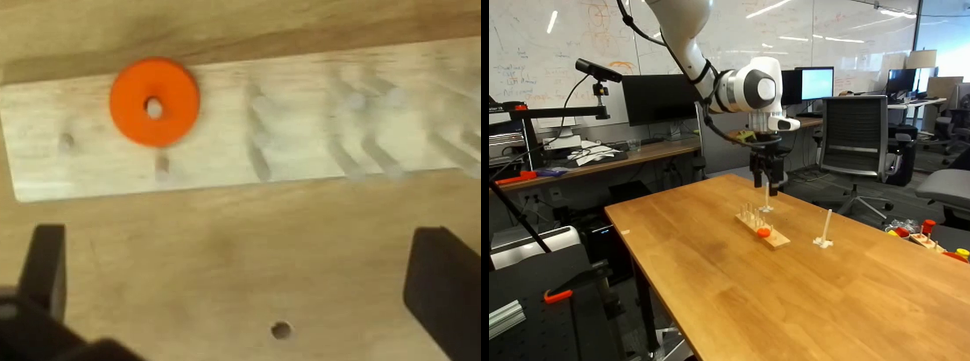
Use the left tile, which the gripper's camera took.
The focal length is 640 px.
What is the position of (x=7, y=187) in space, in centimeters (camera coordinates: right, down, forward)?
(-10.8, 0.3, 28.7)

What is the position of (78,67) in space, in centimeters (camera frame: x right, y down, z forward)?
(-7.0, -4.9, 27.3)

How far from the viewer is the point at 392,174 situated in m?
0.294

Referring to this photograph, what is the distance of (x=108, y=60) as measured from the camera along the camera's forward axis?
0.274 m

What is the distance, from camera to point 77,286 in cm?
30.7

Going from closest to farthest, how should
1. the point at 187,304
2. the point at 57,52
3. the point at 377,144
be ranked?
the point at 57,52, the point at 377,144, the point at 187,304

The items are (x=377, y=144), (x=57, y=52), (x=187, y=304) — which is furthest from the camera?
(x=187, y=304)

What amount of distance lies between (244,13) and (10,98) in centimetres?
10.6

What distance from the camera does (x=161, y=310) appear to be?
0.316m

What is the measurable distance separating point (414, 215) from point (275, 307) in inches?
3.02

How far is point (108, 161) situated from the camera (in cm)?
27.8

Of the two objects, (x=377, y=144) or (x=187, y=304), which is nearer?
(x=377, y=144)

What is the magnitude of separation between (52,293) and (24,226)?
0.603 feet

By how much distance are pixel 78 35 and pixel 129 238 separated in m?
0.098

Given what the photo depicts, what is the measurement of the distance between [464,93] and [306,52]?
66 mm

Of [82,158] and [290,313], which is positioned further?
[290,313]

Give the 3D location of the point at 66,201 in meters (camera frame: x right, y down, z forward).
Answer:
(-0.081, 0.010, 0.293)

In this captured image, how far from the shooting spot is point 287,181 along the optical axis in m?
0.301

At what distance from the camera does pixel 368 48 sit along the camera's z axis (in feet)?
0.923

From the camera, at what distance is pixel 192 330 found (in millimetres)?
321

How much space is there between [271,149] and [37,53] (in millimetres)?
110

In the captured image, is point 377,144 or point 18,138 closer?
point 18,138

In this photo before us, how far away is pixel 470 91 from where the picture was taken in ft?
0.947
